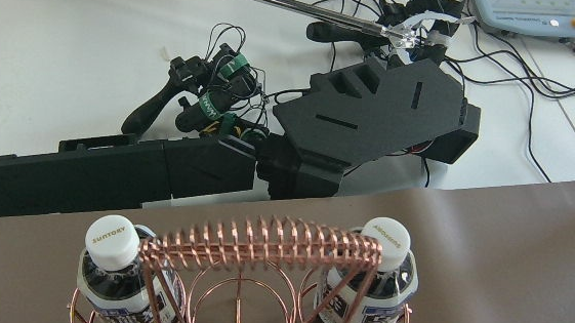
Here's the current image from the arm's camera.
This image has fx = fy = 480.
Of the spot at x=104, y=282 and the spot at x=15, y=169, the spot at x=104, y=282 is higher.
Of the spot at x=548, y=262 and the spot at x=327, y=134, the spot at x=327, y=134 is higher.
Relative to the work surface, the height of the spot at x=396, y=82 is 26 mm.
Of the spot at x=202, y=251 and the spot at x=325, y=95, the spot at x=325, y=95 is lower.
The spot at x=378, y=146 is 30 mm above the work surface.
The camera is 483 mm above the work surface.
